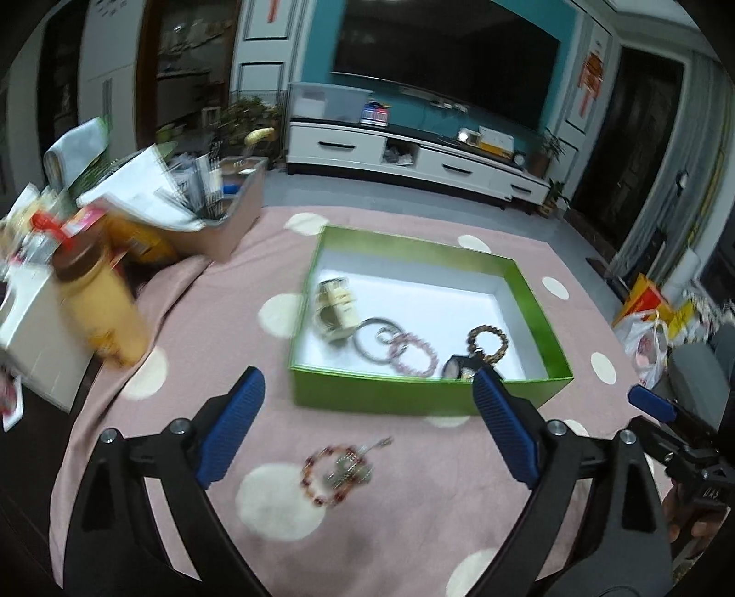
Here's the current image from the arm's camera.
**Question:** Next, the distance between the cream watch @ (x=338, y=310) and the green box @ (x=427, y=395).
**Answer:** About 0.111 m.

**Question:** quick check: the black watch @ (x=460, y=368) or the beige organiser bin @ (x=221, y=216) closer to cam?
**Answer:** That's the black watch.

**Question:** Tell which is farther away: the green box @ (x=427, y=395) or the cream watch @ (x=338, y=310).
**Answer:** The cream watch, it's more distant.

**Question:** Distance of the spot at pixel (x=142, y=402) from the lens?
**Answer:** About 0.194 m.

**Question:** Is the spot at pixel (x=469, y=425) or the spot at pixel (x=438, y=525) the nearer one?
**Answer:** That's the spot at pixel (x=438, y=525).

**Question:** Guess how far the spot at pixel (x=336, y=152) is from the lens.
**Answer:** Somewhere near 1.629 m.

